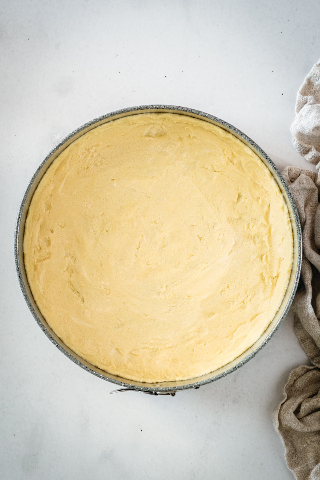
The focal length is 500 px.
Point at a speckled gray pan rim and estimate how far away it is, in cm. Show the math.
Location: (84, 362)
Edge pixels: (57, 146), (256, 352)
Apparent size = √((256 - 57)² + (352 - 146)²) = 286 px
Actual size ≈ 24.8 cm
Depth = focal length × actual size / apparent size = 500 × 24.8 / 286 = 43.4 cm
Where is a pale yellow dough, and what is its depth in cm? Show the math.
Location: (158, 247)
Edge pixels: (52, 165), (265, 328)
Apparent size = √((265 - 52)² + (328 - 165)²) = 268 px
Actual size ≈ 25.6 cm
Depth = focal length × actual size / apparent size = 500 × 25.6 / 268 = 47.8 cm
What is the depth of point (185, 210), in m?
0.483
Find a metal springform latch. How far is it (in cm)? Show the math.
Location: (147, 392)
Edge pixels: (111, 391), (197, 388)
Apparent size = √((197 - 111)² + (391 - 388)²) = 86 px
Actual size ≈ 8.2 cm
Depth = focal length × actual size / apparent size = 500 × 8.2 / 86 = 47.7 cm
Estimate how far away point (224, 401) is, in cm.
49.1
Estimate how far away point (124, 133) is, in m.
0.458
